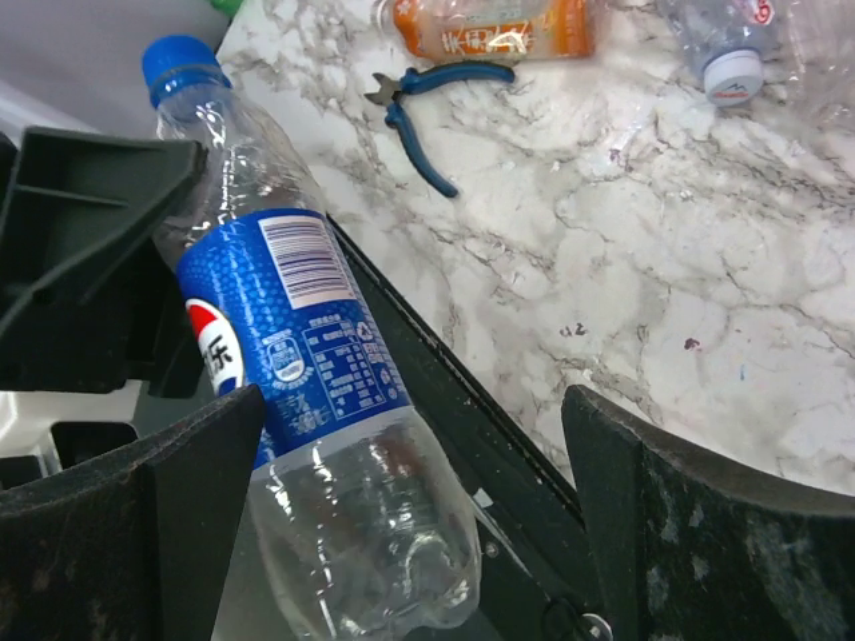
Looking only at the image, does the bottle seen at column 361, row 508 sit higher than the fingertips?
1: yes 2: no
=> 2
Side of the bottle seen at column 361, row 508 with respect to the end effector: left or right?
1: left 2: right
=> 1
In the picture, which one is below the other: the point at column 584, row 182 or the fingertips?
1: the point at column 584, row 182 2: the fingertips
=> 2
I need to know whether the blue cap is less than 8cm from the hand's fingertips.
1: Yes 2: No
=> 2
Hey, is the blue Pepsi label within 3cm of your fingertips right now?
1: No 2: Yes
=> 1
